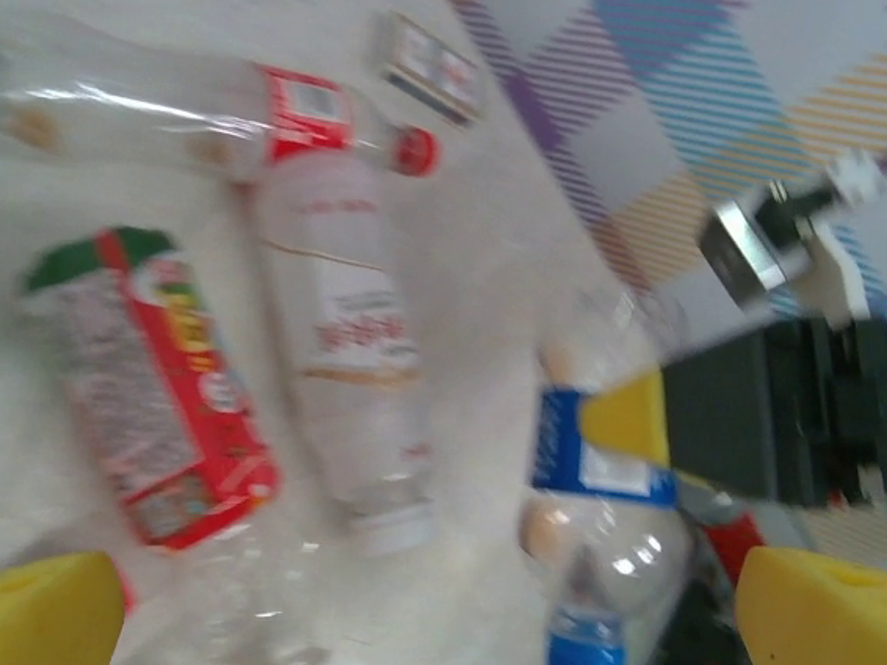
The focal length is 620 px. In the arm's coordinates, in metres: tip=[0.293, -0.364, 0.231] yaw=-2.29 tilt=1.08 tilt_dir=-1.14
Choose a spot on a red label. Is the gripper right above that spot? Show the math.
Red label: pixel (311, 105)
Where the gripper would land: (104, 637)
Error right in the picture ≈ 0.031 m
Error up in the picture ≈ 0.247 m
Picture right, in the arm's axes = (cos(yaw), sin(yaw)) = (cos(-2.29), sin(-2.29)) = (-0.659, -0.752)
Picture up, in the arm's axes = (-sin(yaw), cos(yaw)) = (0.752, -0.659)
Move = error right × picture right + error up × picture up = 0.031 × (-0.659, -0.752) + 0.247 × (0.752, -0.659) = (0.165, -0.186) m
New position = tip + move = (0.293, -0.364) + (0.165, -0.186) = (0.458, -0.550) m
Length of the move = √(0.165² + (-0.186)²) = 0.249 m
Lined up (within 0.02 m)? 0.249 ≥ 0.02, so no
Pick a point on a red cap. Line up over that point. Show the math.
Red cap: pixel (419, 151)
Where the gripper would land: (104, 637)
Error right in the picture ≈ 0.115 m
Error up in the picture ≈ 0.282 m
Picture right, in the arm's axes = (cos(yaw), sin(yaw)) = (cos(-2.29), sin(-2.29)) = (-0.659, -0.752)
Picture up, in the arm's axes = (-sin(yaw), cos(yaw)) = (0.752, -0.659)
Move = error right × picture right + error up × picture up = 0.115 × (-0.659, -0.752) + 0.282 × (0.752, -0.659) = (0.136, -0.272) m
New position = tip + move = (0.293, -0.364) + (0.136, -0.272) = (0.429, -0.636) m
Length of the move = √(0.136² + (-0.272)²) = 0.304 m
Lined up before moving (within 0.02 m)? 0.304 ≥ 0.02, so no
